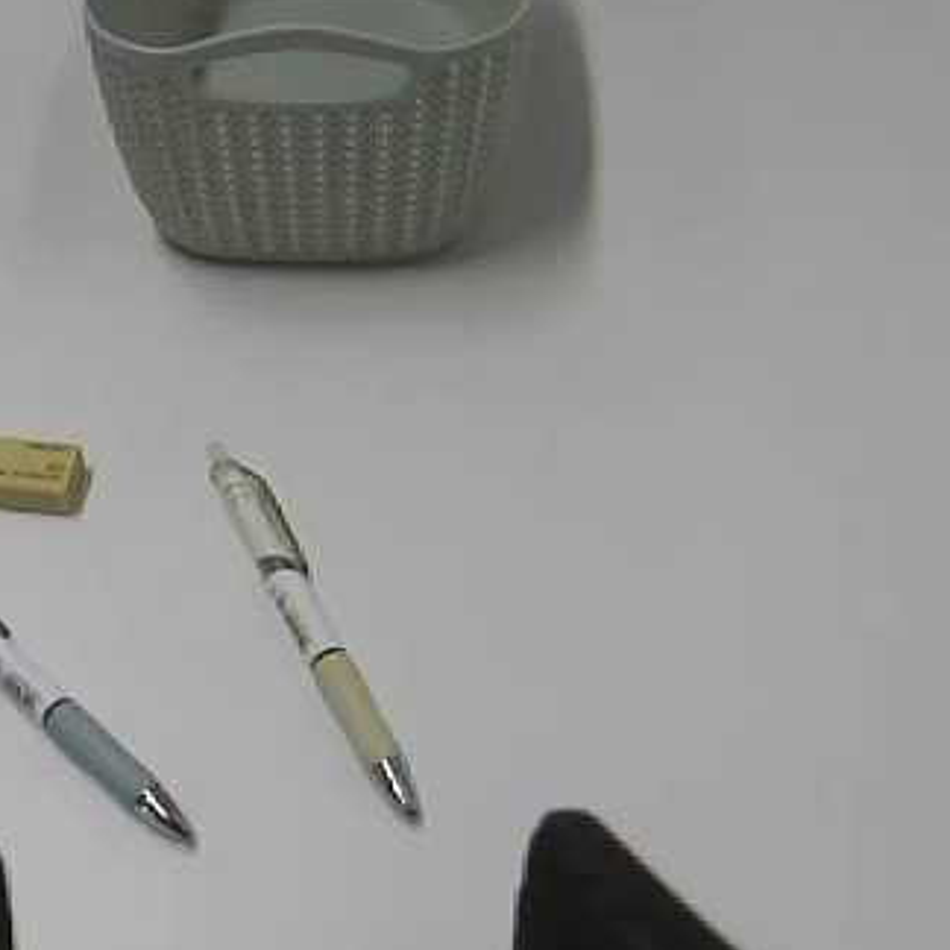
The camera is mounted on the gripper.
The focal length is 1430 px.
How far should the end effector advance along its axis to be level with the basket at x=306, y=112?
37.6 centimetres
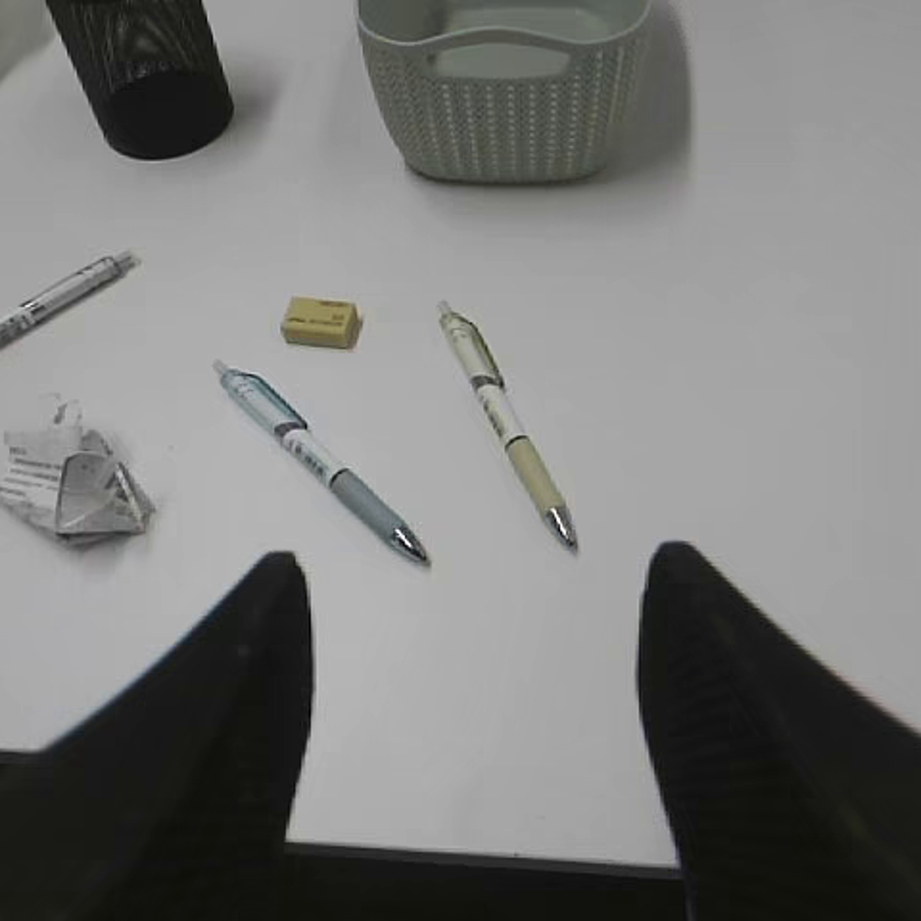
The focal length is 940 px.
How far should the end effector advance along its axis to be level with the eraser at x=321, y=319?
32.8 centimetres
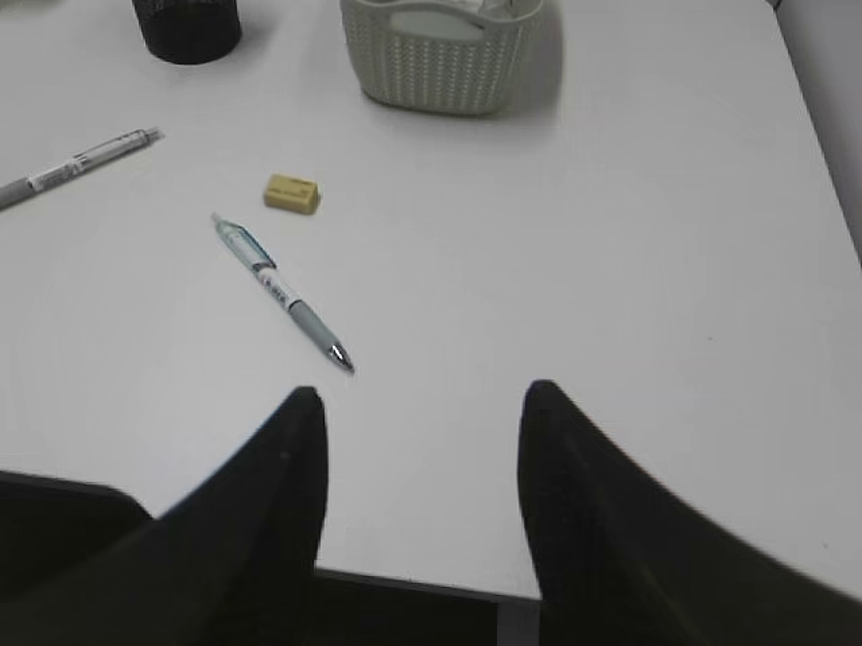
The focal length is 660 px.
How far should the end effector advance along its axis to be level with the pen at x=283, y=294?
26.2 centimetres
